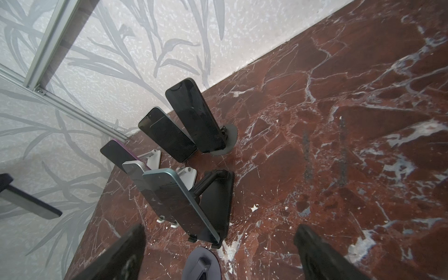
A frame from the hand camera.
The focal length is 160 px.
**Which is closer to where the photo was taken from, the phone at (156, 124) or the grey stand at (201, 264)? Tell me briefly.**
The grey stand is closer.

**What is the longest dimension of the phone at (156, 124)? Tell me briefly.**
14.4 centimeters or so.

**Do you know how wide the phone at (156, 124) is? Tell me briefly.**
The phone at (156, 124): about 6.9 centimeters.

